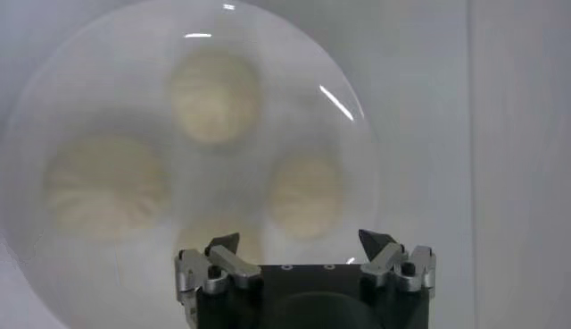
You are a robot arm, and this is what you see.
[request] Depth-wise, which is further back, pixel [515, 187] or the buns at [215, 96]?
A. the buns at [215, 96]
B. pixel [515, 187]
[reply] B
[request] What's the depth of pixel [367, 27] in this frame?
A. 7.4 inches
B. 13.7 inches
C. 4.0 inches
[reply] B
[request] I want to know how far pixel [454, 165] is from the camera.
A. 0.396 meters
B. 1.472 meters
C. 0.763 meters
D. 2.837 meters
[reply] A
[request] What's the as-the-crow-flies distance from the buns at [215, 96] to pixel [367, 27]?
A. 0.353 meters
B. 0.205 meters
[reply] B
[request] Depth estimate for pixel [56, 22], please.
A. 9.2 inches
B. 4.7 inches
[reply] A
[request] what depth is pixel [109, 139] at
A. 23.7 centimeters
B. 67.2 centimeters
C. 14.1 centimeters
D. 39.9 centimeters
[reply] A
